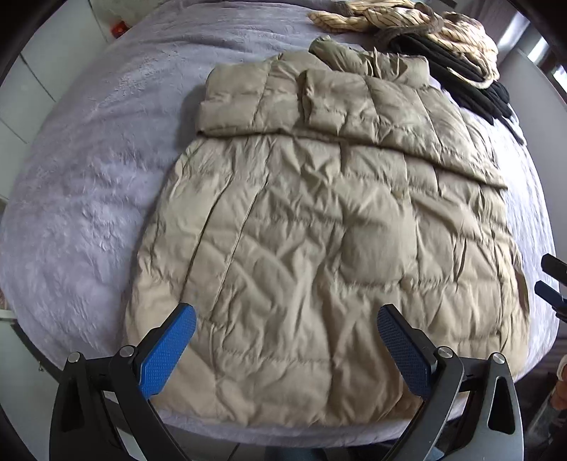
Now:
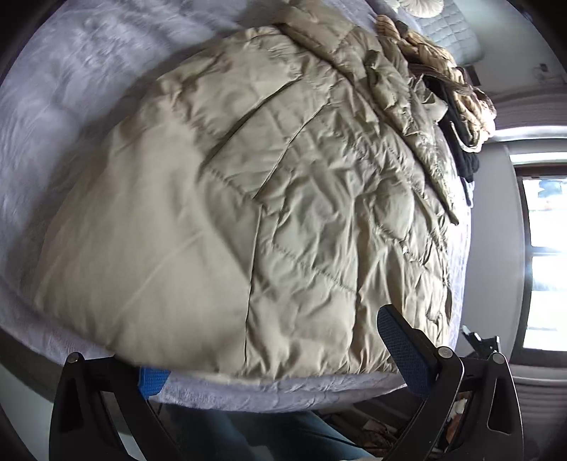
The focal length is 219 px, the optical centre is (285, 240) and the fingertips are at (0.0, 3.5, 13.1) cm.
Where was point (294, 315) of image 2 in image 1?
[252, 389]
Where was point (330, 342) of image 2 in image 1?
[293, 406]
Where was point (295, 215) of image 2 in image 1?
[238, 322]
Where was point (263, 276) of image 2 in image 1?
[219, 369]
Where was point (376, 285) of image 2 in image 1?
[355, 347]
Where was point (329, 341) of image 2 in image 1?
[292, 405]
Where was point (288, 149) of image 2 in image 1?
[231, 265]
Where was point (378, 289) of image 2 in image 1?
[358, 350]
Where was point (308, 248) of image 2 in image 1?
[253, 343]
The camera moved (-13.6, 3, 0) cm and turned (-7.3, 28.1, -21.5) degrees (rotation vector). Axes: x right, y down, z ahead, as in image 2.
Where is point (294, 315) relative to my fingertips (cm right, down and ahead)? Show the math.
In image 1: (252, 389)
Lens distortion: too large to triangulate
Depth by eye ≈ 11.7 cm
Right of the camera ≈ 0.5 cm
Down from the camera ≈ 4.2 cm
From the fingertips = (right, down, depth) - fingertips = (0.5, 4.2, 11.7) - (0.0, 3.5, 13.1) = (0.5, 0.7, -1.4) cm
Between the fingers? yes
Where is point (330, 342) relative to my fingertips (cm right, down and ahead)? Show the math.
In image 1: (293, 406)
Lens distortion: too large to triangulate
Depth by eye ≈ 13.0 cm
Right of the camera ≈ 3.0 cm
Down from the camera ≈ 6.7 cm
From the fingertips = (right, down, depth) - fingertips = (3.0, 6.7, 13.0) - (0.0, 3.5, 13.1) = (3.0, 3.2, -0.1) cm
Between the fingers? no
